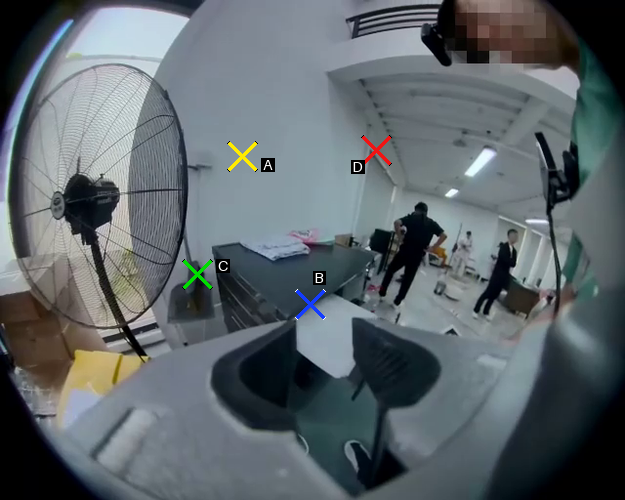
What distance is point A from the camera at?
28.1 inches
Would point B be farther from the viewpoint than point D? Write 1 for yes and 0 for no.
0
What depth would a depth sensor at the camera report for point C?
24.4 inches
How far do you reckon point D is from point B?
117.6 inches
